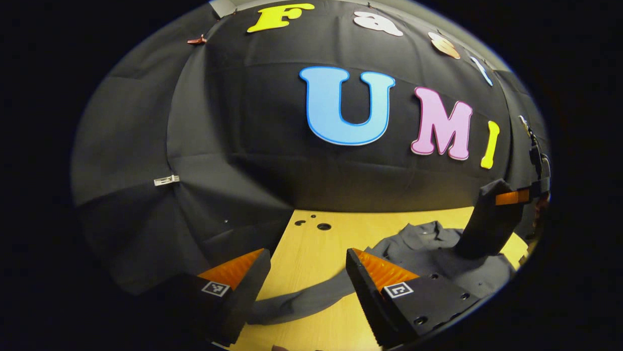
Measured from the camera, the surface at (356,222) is 601 mm away.
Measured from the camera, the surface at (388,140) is 522 mm away.
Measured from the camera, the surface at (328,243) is 472 mm away.
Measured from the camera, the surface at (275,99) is 470 mm away.
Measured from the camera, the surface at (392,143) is 524 mm away.
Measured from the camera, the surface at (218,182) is 521 mm away.
